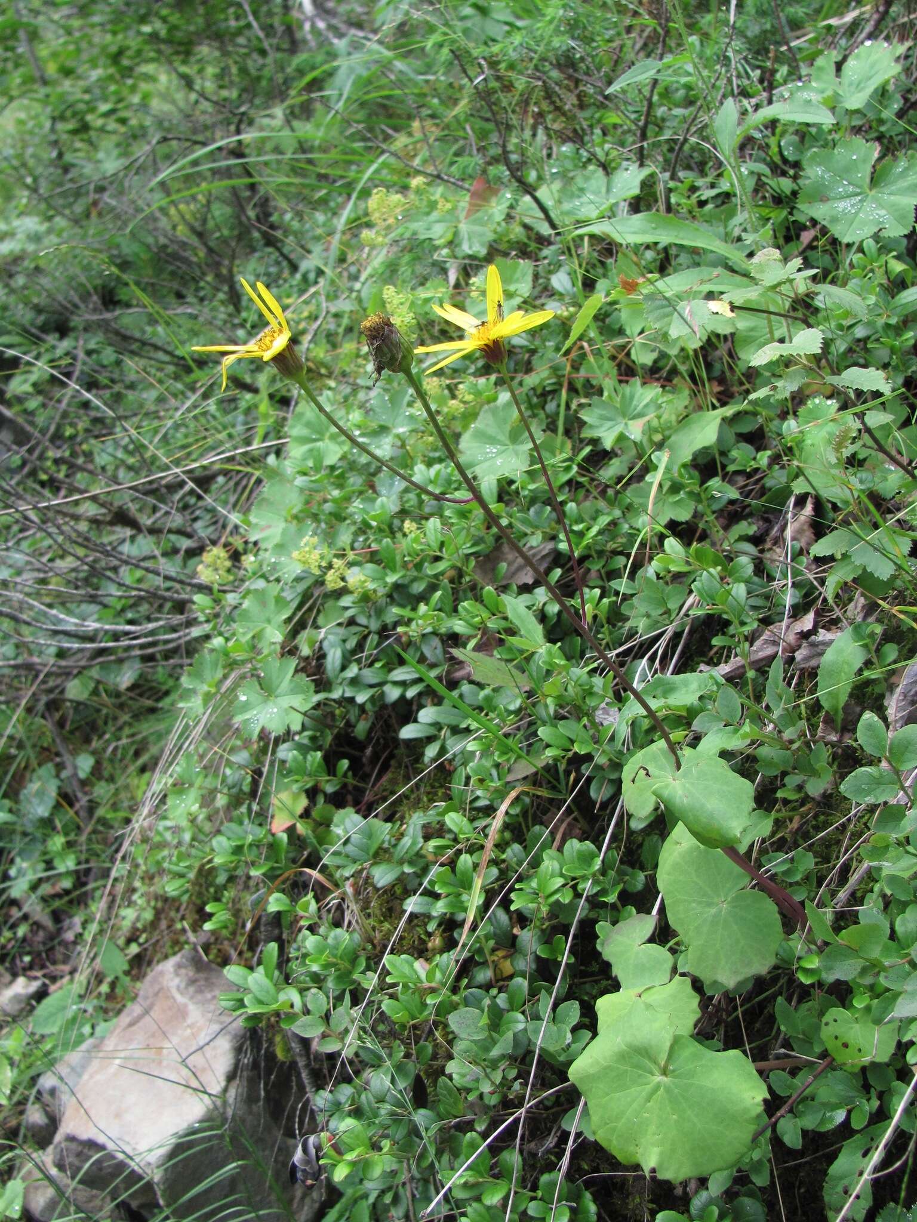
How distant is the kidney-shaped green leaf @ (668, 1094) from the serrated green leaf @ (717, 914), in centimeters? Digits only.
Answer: 6.1
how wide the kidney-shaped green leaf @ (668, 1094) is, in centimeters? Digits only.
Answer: 6.0
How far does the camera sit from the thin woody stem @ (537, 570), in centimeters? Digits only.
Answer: 42.4
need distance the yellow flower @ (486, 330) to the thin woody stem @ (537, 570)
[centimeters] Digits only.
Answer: 8.4
